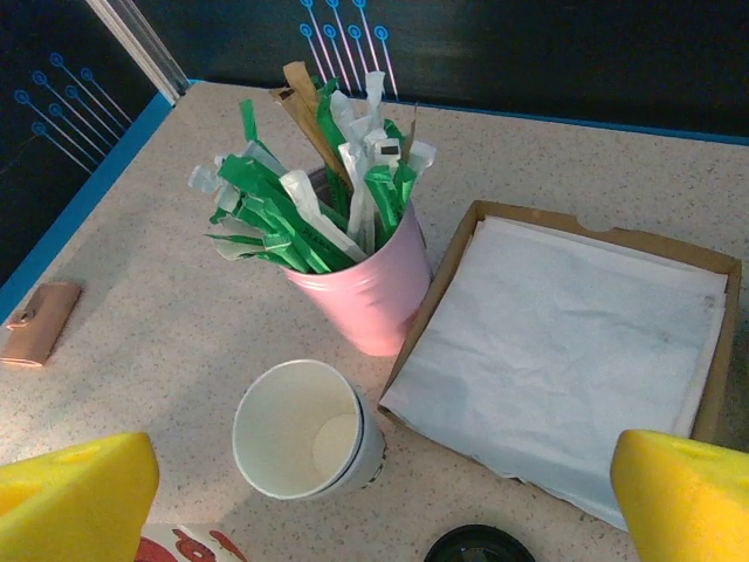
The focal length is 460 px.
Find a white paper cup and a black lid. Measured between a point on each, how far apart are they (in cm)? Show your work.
White paper cup: at (308, 439), depth ≈ 38.3 cm
Black lid: at (472, 543), depth ≈ 32.3 cm
Difference across the image ≈ 13.6 cm
Depth difference = 38.3 - 32.3 = 6.0 cm
Straight-line distance = sqrt(difference across the image^2 + depth difference^2) = sqrt(13.6^2 + 6.0^2) = 14.9 cm
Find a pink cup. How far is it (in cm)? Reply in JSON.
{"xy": [370, 299], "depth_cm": 33.8}
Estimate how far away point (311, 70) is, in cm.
64.1
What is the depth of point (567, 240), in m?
0.404
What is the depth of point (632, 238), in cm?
37.4
